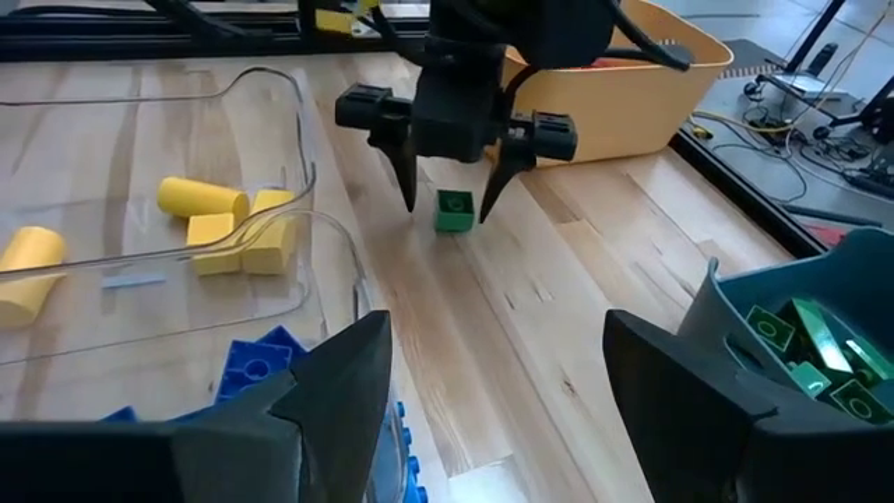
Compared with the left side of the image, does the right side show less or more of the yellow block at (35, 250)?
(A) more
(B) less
B
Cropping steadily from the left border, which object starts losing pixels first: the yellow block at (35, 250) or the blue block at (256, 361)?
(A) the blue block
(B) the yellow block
B
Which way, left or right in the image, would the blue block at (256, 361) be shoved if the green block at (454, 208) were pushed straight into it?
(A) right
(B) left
B
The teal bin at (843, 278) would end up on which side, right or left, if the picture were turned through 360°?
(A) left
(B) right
B
